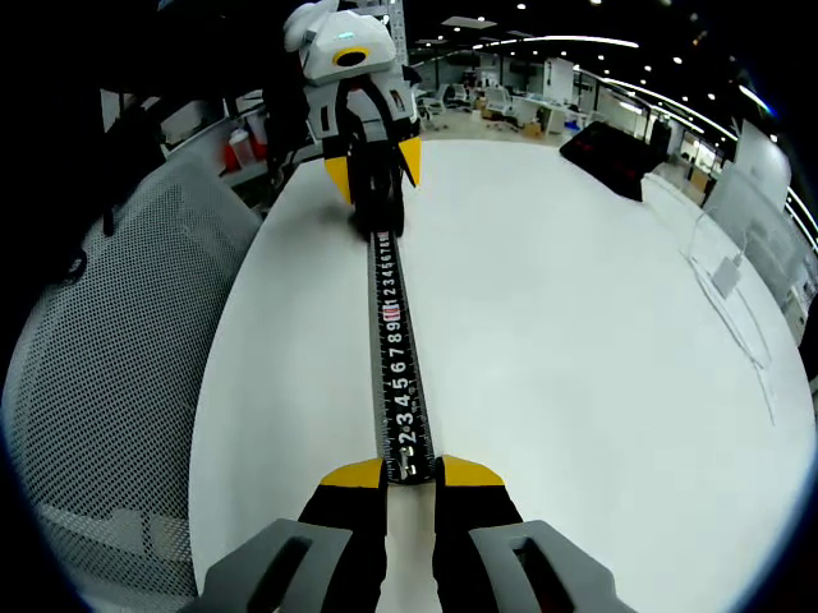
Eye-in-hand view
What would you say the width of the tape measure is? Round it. 3 cm
